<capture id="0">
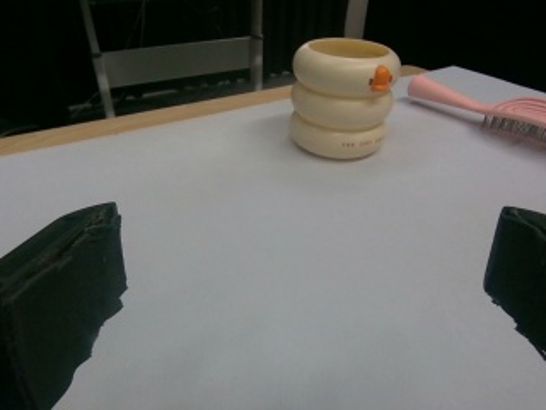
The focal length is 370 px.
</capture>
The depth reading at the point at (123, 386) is 18.4 cm.
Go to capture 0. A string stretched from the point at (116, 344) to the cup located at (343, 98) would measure 26.8 cm.
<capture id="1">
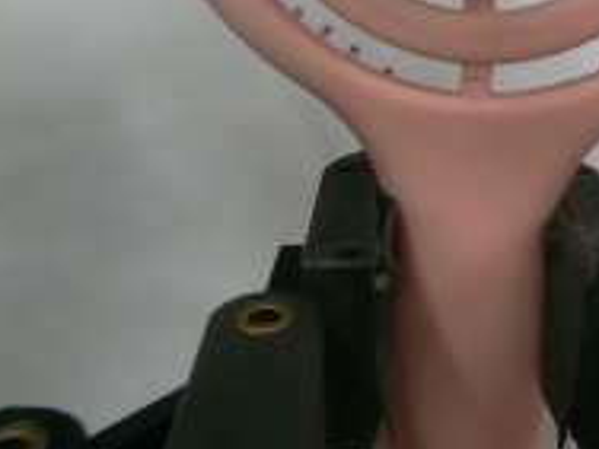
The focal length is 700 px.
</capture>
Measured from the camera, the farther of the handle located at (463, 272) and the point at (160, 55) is the point at (160, 55).
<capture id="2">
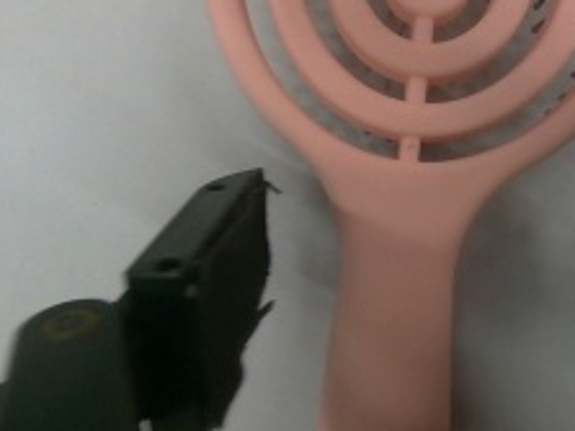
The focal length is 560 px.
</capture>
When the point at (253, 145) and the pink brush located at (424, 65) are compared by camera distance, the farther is the point at (253, 145).
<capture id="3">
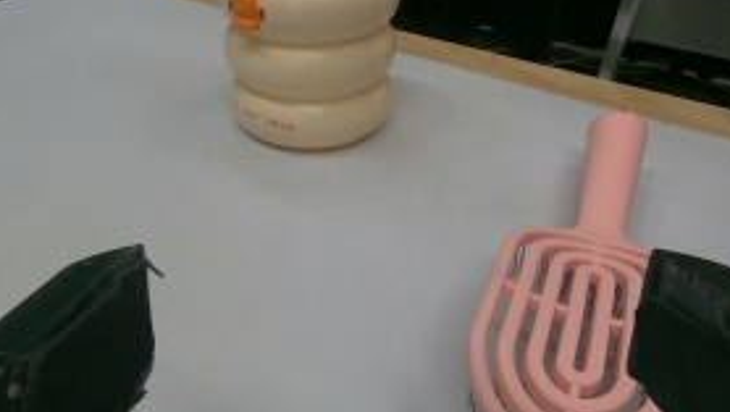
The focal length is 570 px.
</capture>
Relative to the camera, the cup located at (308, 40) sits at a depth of 30.5 cm.
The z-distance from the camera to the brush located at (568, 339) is 19.2 cm.
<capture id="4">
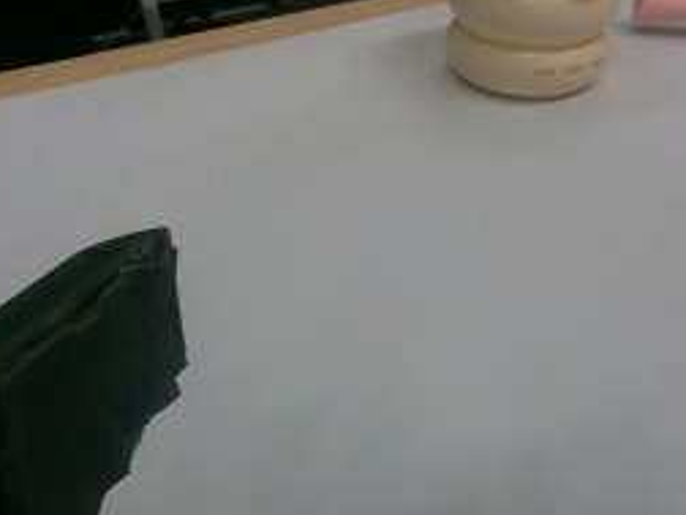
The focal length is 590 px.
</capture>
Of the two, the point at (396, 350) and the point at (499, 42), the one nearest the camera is the point at (396, 350).
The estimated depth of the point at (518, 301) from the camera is 22.6 cm.
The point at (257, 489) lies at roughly 18.1 cm from the camera.
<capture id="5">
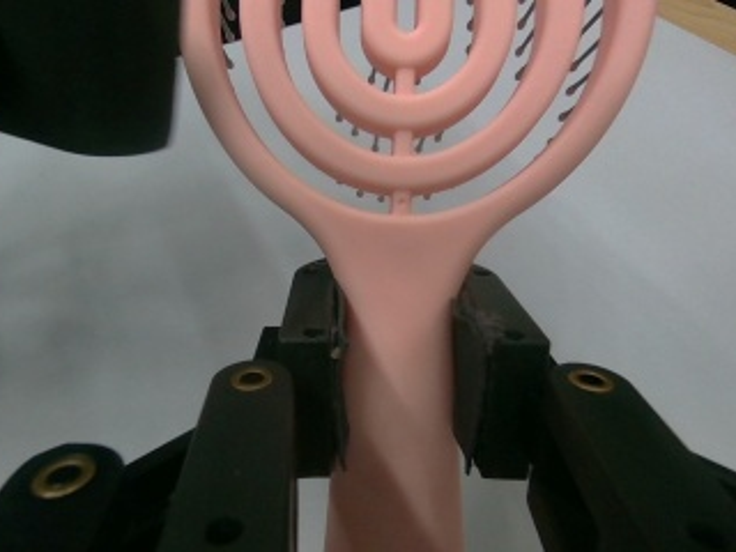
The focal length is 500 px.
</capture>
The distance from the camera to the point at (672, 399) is 19.4 cm.
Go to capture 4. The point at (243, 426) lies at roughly 19.7 cm from the camera.
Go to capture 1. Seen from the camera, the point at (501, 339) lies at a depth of 8.0 cm.
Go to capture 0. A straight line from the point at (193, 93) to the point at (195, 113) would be 173.5 cm long.
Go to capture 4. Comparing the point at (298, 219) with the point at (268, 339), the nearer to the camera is the point at (268, 339).
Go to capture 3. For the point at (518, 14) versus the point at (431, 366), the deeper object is the point at (518, 14).
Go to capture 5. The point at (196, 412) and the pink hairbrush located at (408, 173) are 15.7 cm apart.
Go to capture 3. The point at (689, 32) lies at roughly 153.3 cm from the camera.
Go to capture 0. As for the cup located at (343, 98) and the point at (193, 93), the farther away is the point at (193, 93).
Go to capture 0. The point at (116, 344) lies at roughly 20.3 cm from the camera.
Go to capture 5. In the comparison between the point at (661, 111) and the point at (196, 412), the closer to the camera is the point at (196, 412).
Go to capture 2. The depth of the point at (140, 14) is 12.4 cm.
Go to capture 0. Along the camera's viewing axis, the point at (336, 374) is 19.3 cm out.
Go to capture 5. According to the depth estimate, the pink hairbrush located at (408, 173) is 6.8 cm from the camera.
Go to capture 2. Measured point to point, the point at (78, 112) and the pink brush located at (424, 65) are 7.7 cm apart.
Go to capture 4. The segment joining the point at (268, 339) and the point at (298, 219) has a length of 7.0 cm.
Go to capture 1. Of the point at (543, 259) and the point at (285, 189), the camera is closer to the point at (543, 259).
